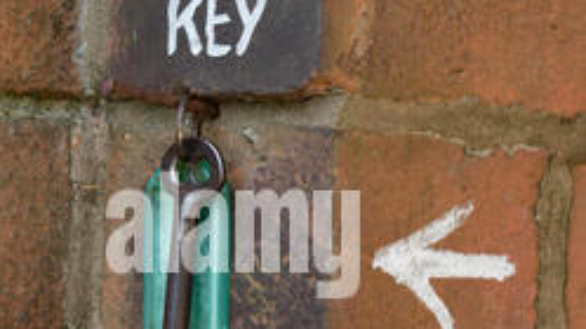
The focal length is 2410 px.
**Question:** Let's figure out how wide the metal ring at 194,156 is.
**Answer:** I'd put it at 18 millimeters.

